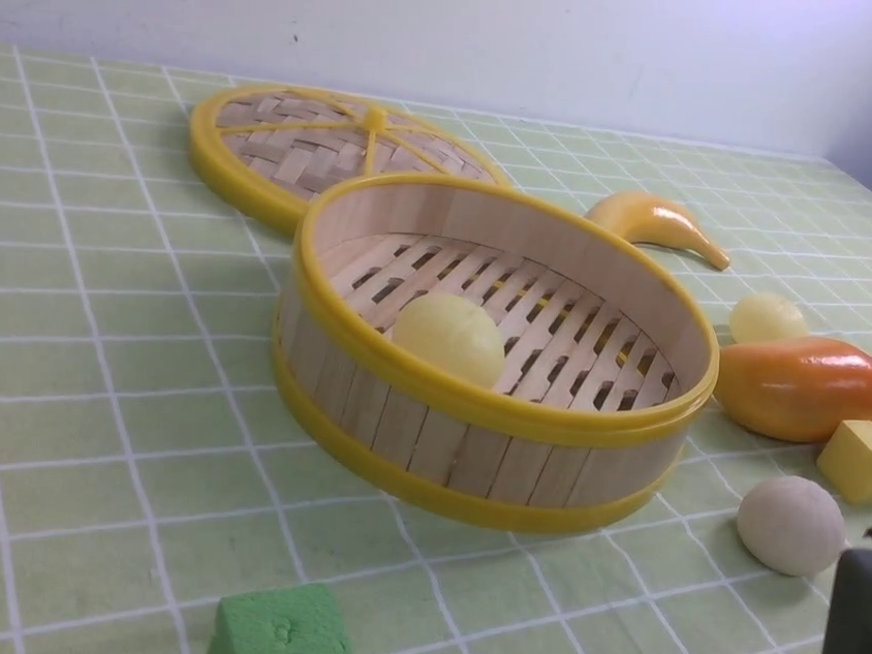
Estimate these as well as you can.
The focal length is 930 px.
If the robot picked up the green cube located at (282,652), which way would it have to carry it in the image to reach the mango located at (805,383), down or up?
Answer:
up
Someone wants to drag the green cube located at (282,652) to the mango. Do they drag it right or left in the picture?
Answer:
right
I'm trying to figure out the layout here. Is the mango on the left or the right of the steamer basket located at (539,456) in the photo?
Answer:
right
Does the steamer basket located at (539,456) measure under 3 inches across?
Answer:
Nope
